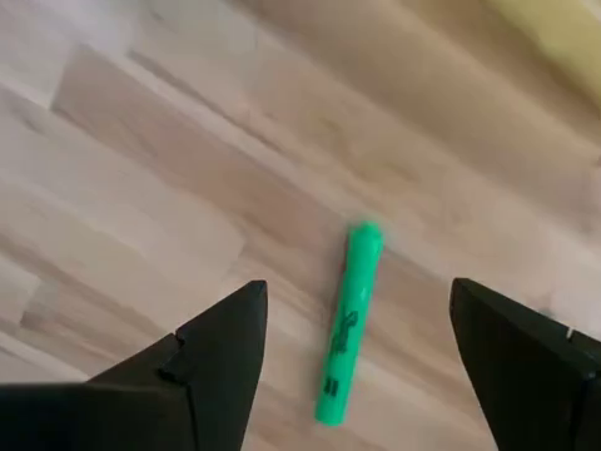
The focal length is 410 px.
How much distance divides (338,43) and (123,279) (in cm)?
17.2

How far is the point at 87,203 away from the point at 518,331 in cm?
21.8

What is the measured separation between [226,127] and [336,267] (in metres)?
0.095

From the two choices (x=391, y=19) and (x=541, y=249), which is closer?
(x=391, y=19)

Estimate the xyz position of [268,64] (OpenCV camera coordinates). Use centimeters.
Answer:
(-1.5, -7.9, 19.9)

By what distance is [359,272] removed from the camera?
0.218 m

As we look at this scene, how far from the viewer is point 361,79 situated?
19.9 centimetres

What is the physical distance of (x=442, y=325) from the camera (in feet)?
0.763

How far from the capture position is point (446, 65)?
0.195 m

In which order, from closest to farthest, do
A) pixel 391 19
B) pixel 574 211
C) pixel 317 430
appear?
pixel 391 19
pixel 574 211
pixel 317 430

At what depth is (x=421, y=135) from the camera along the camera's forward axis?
20.5 cm

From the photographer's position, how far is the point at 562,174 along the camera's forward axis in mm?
206

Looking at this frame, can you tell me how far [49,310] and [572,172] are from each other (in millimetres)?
301

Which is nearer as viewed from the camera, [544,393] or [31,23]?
[544,393]

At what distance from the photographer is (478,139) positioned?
0.204m

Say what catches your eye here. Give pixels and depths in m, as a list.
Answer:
- green marker [347, 321]: 0.226 m

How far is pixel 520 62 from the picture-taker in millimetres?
193

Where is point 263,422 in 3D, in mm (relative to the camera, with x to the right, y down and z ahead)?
(-23, 124, 256)
